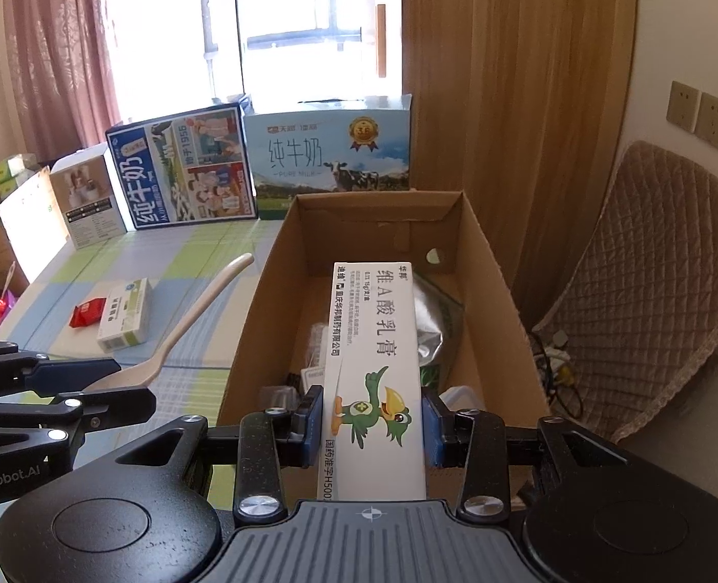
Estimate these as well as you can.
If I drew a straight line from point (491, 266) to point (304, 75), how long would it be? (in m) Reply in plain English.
Point (491, 266) and point (304, 75) sit about 2.863m from each other.
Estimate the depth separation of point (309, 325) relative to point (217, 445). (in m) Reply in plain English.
With point (217, 445) set to zero depth, point (309, 325) sits at 0.378m.
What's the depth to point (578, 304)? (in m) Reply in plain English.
Relative to the camera, point (578, 304) sits at a depth of 0.774m.
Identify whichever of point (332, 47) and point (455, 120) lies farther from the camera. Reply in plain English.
Ranking point (332, 47) and point (455, 120) by depth, the farther comes out as point (332, 47).
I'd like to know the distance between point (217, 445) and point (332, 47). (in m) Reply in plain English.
Point (217, 445) and point (332, 47) are 3.128m apart.
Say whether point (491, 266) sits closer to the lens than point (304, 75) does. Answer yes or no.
Yes
